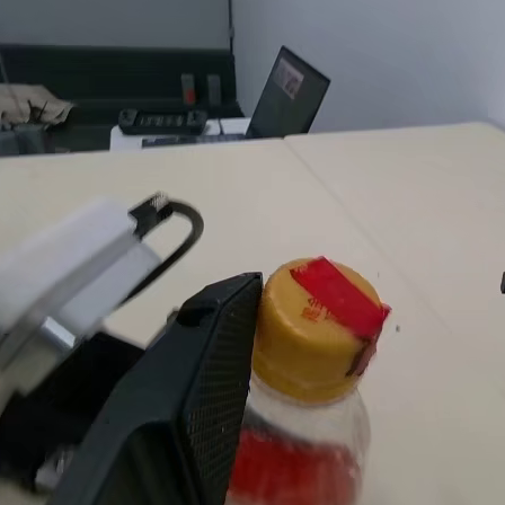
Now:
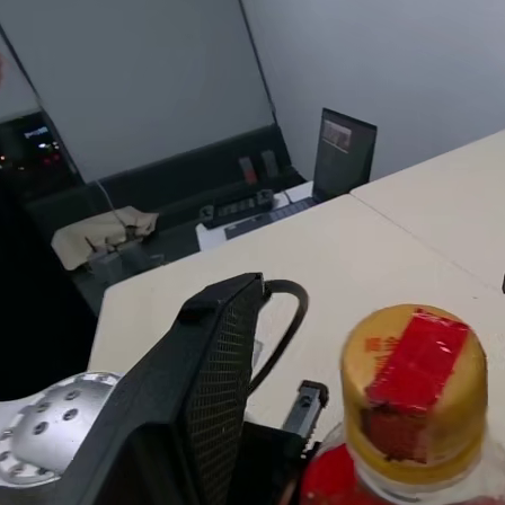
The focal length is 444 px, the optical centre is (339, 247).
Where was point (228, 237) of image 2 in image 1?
[143, 146]
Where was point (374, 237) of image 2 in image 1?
[296, 188]
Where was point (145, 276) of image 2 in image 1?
[34, 161]
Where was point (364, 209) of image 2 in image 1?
[294, 158]
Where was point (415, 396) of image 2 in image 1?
moved
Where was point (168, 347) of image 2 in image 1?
on the gripper
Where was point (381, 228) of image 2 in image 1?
[305, 181]
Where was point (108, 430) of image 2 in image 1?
on the gripper
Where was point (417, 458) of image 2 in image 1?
moved
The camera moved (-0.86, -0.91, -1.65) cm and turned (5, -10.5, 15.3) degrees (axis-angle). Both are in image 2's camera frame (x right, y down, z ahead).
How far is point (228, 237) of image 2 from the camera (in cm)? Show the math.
Same point in image 1: (143, 146)
Lens distortion: small
With the camera's turn undone = (143, 146) rotated by (-5, 10.5, -15.3) degrees = (222, 231)
Parallax in x = 222 - 228 = -6 px, too small to triangulate
Depth by eye ~ 102.0 cm
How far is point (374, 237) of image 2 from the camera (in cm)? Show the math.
Same point in image 1: (296, 188)
Lens distortion: small
With the camera's turn undone = (296, 188) rotated by (-5, 10.5, -15.3) degrees = (368, 229)
Parallax in y = 229 - 237 = -8 px, too small to triangulate
Depth by eye ~ 55.8 cm
